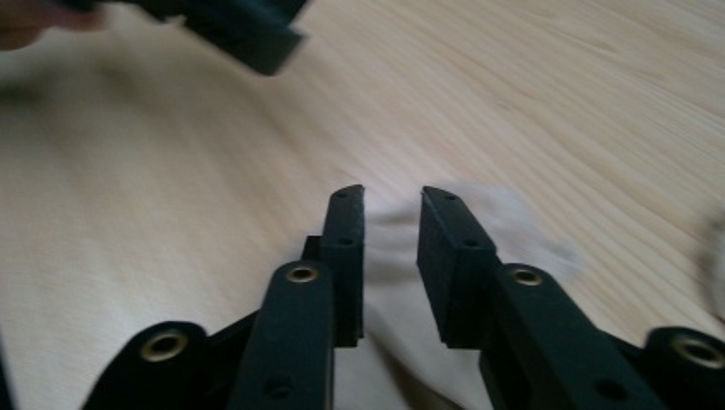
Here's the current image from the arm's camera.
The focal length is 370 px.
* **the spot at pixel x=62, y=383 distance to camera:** 12 cm
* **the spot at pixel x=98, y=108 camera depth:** 19 cm
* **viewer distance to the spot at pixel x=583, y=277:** 16 cm
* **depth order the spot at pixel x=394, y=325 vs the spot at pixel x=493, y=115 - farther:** the spot at pixel x=493, y=115
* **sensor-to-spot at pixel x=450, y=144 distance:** 20 cm
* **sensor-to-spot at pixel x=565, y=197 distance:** 18 cm
